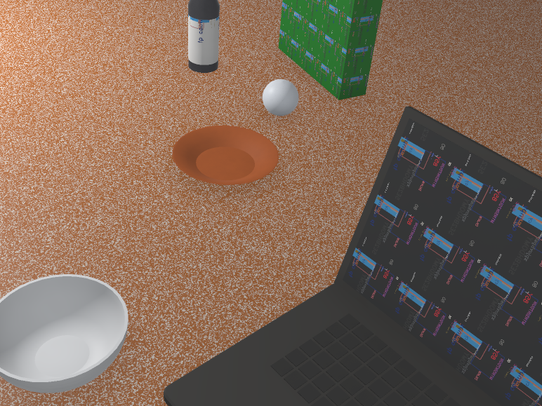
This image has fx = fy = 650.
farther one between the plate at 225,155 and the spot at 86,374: plate at 225,155
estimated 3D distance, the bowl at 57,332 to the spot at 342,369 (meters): 0.285
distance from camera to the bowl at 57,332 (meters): 0.653
